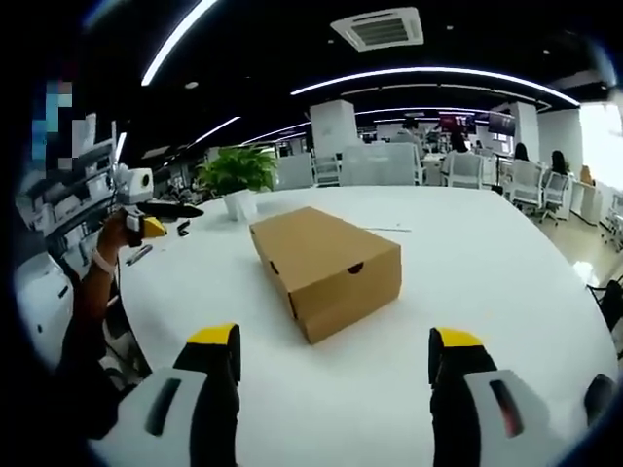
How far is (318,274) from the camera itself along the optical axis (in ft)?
0.726

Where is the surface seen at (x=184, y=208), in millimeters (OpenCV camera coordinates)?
(-284, -60, 343)

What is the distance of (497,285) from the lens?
0.846 ft

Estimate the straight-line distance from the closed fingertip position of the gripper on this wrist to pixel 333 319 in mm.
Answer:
122

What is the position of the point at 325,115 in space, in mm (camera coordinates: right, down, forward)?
(21, -2917, 4241)

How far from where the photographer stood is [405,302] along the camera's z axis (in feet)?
0.941

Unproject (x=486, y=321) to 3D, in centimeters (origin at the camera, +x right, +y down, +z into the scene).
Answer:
(22.9, 11.8, 20.6)

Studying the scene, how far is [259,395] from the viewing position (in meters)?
0.175

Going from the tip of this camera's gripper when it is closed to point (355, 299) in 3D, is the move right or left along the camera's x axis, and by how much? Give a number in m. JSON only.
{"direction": "right", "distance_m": 0.027}

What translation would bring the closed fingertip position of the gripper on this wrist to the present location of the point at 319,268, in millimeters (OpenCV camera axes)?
(-17, -21, 106)

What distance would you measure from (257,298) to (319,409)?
230 mm

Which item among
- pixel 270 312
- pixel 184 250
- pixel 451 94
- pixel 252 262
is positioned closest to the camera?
pixel 270 312

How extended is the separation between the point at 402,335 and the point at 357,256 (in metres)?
0.121

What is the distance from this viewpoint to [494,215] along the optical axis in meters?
0.511

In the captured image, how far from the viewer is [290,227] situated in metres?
0.383

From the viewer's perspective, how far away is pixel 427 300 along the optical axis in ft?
0.913

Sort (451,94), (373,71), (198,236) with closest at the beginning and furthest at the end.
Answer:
(198,236) < (373,71) < (451,94)

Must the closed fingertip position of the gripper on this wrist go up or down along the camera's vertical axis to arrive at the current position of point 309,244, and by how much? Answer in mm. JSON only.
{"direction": "up", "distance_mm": 46}

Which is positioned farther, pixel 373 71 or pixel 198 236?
pixel 373 71

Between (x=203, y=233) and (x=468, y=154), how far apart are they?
9.175ft

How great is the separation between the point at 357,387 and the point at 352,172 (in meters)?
1.194

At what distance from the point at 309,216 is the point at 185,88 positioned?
11.915 ft

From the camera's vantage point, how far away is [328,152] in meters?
4.602

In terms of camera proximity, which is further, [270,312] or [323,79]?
[323,79]

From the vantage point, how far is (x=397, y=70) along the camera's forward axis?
2839mm

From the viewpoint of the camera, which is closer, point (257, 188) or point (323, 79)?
point (257, 188)

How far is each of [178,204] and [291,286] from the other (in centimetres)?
31.8
